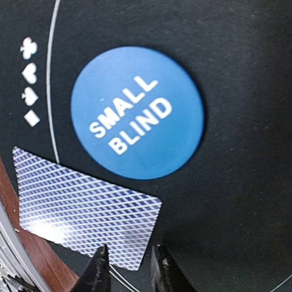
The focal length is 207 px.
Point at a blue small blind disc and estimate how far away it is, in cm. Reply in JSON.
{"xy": [137, 112], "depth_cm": 6.8}
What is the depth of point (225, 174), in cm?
7.0
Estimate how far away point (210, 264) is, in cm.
9.4
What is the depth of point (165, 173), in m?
0.075
